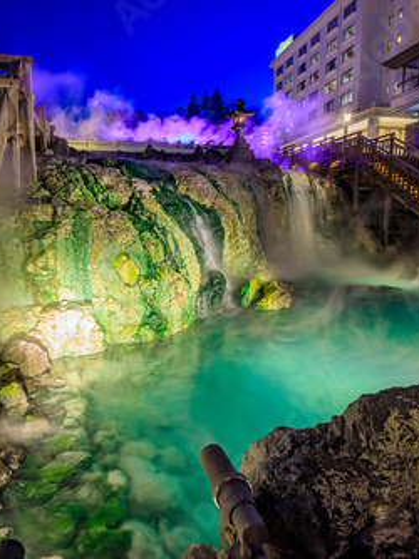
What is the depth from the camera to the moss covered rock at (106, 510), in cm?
397.9
